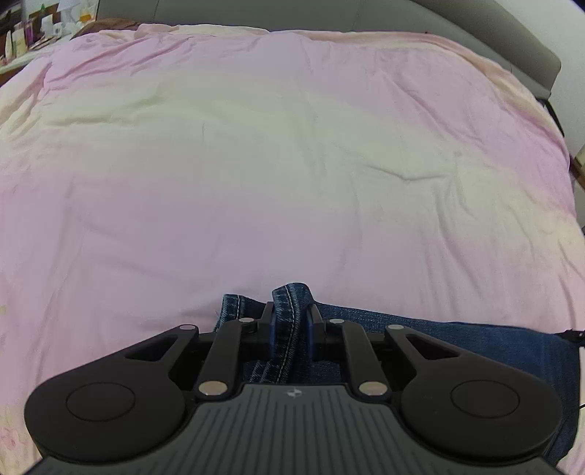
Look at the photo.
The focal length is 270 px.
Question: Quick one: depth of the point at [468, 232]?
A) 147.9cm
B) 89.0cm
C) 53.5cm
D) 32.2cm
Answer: D)

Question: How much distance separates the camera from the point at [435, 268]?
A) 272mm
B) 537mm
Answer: A)

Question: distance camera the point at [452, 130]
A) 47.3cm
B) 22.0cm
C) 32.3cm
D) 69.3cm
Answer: A)

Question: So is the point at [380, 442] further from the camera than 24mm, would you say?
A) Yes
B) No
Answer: A)

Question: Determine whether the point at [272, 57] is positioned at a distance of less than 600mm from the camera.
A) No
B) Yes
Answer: B)

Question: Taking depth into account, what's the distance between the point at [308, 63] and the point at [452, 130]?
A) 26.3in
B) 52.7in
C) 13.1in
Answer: C)

